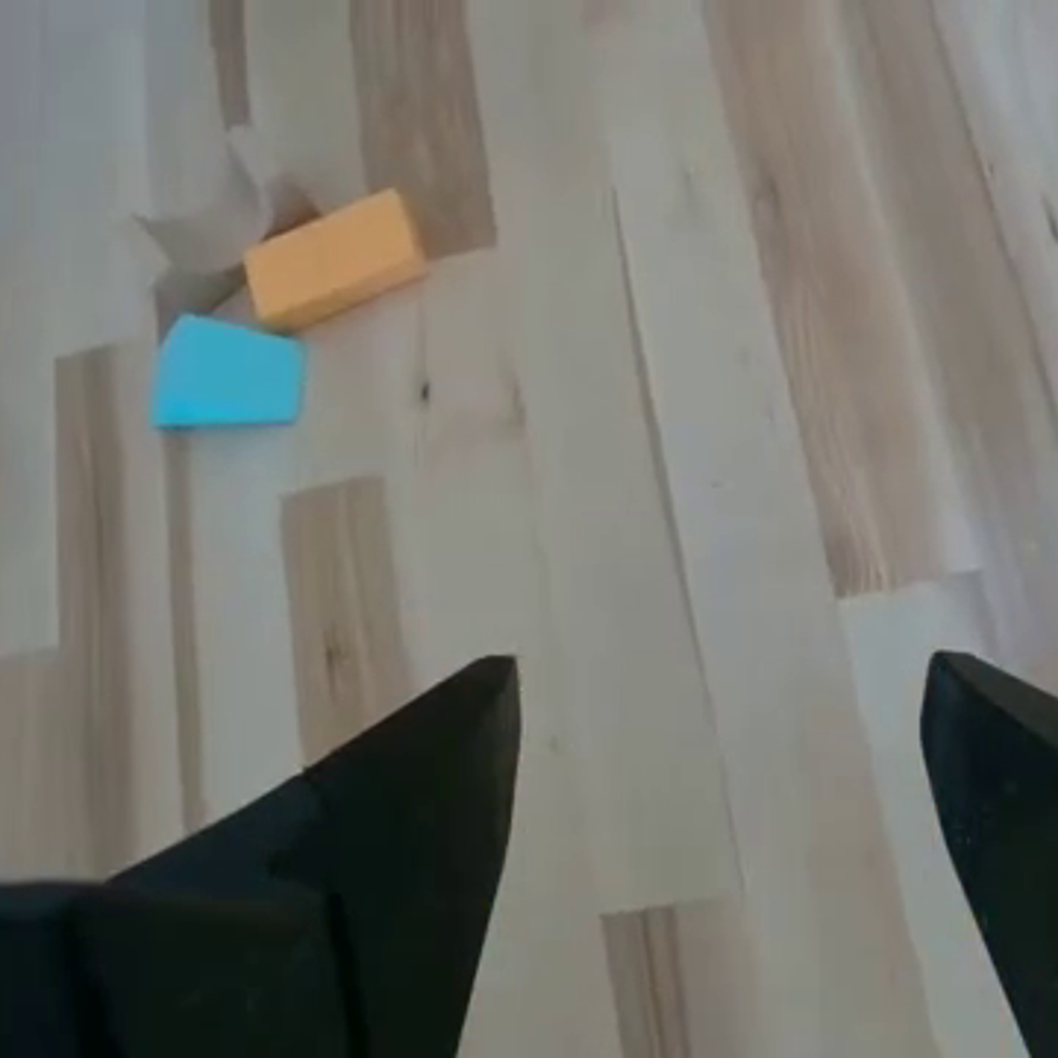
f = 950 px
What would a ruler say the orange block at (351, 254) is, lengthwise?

~2.5 inches

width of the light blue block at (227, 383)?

~1.9 inches

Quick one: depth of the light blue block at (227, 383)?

~12.8 inches

